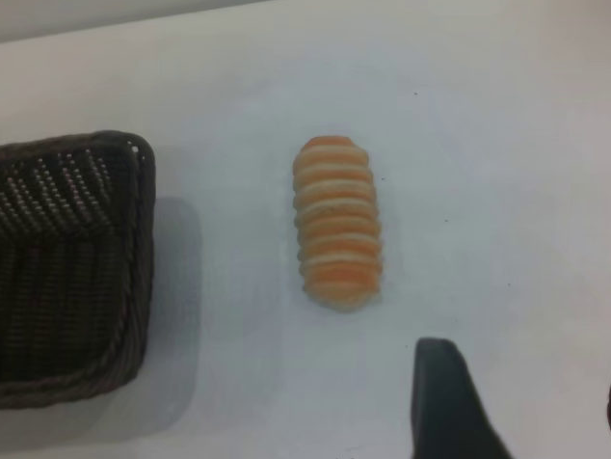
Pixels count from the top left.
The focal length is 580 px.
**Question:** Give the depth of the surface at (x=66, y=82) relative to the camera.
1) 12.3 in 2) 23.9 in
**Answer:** 2)

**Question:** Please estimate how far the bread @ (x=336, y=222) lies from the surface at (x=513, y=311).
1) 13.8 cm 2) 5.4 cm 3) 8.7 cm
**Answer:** 1)

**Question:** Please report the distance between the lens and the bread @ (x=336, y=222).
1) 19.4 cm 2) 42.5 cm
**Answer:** 2)

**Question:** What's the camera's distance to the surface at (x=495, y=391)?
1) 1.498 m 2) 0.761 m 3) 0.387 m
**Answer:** 3)

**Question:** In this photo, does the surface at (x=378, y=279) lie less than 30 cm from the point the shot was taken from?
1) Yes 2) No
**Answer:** 2)

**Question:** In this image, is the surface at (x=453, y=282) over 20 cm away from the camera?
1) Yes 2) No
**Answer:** 1)

